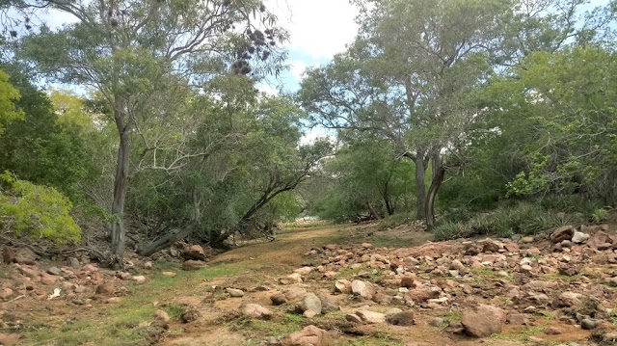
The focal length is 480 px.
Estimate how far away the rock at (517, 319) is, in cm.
487.9
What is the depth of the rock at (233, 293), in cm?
703.5
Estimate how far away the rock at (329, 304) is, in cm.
561.3
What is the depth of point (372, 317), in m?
5.051
